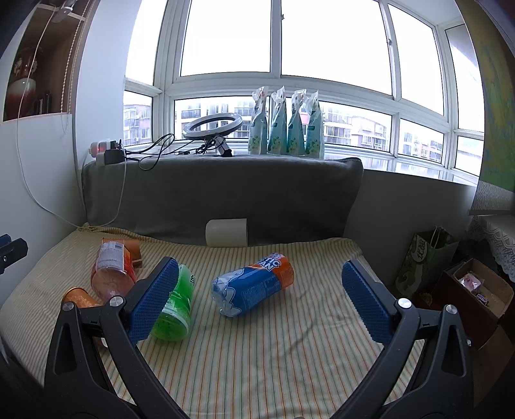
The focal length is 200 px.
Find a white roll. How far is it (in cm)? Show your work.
Position in the image: (227, 233)
Endpoints: (225, 219), (226, 247)
Span in pixels = √((226 - 225)² + (247 - 219)²) = 28 px
Real span ≈ 6.5 cm
Depth = focal length · real span / span in pixels = 200 · 6.5 / 28 = 46.4 cm
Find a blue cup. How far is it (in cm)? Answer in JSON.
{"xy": [254, 284], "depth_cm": 26.7}
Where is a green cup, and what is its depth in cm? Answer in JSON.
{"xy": [175, 309], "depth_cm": 20.9}
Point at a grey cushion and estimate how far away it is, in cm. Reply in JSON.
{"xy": [222, 193], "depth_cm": 47.8}
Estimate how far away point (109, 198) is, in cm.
47.7
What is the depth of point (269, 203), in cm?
48.8
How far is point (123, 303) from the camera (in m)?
0.061
